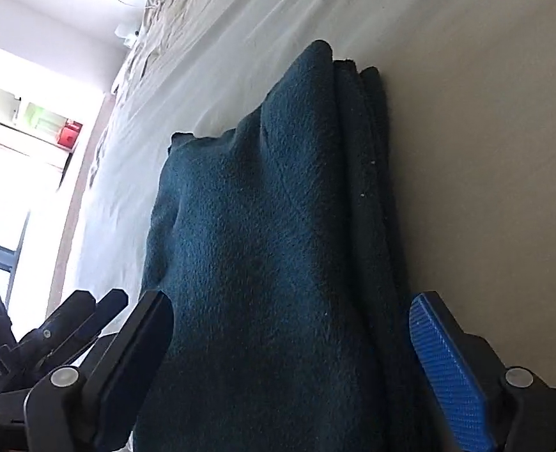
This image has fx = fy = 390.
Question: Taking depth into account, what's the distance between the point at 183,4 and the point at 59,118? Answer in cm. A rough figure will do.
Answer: I get 189 centimetres.

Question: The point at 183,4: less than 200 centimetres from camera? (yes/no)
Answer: yes

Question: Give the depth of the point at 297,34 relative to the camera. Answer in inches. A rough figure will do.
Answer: Maybe 18 inches.

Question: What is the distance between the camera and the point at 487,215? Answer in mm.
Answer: Maybe 219 millimetres.

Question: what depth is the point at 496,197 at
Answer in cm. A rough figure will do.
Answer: 22 centimetres.

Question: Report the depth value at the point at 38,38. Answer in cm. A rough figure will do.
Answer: That's 187 centimetres.

